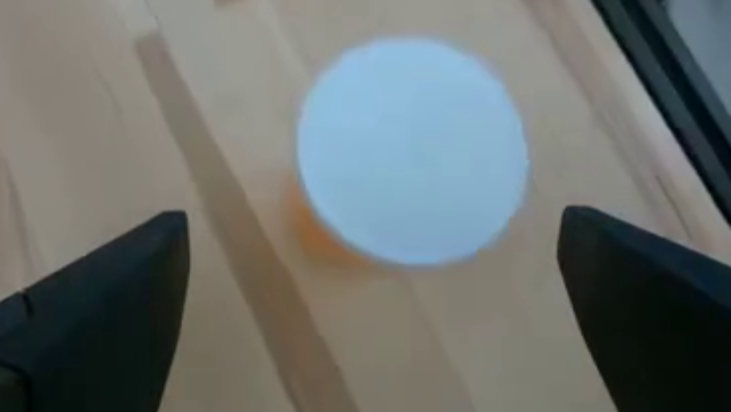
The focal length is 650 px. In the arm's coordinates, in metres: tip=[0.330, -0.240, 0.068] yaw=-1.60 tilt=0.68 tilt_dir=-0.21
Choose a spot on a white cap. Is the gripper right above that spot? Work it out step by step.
White cap: at (410, 131)
Where the gripper would land: (364, 247)
Offset right in the picture ~ 0.009 m
Offset up in the picture ~ 0.022 m
Picture right, in the arm's axes = (cos(yaw), sin(yaw)) = (cos(-1.60), sin(-1.60)) = (-0.029, -1.000)
Picture up, in the arm's axes = (-sin(yaw), cos(yaw)) = (1.000, -0.029)
Move = offset right * picture right + offset up * picture up = 0.009 * (-0.029, -1.000) + 0.022 * (1.000, -0.029) = (0.022, -0.010) m
Goal = tip + move = (0.330, -0.240) + (0.022, -0.010) = (0.352, -0.250) m
Distance to move = sqrt(0.022**2 + (-0.010)**2) = 0.024 m
Lined up (within 0.02 m)? 0.024 >= 0.02, so no
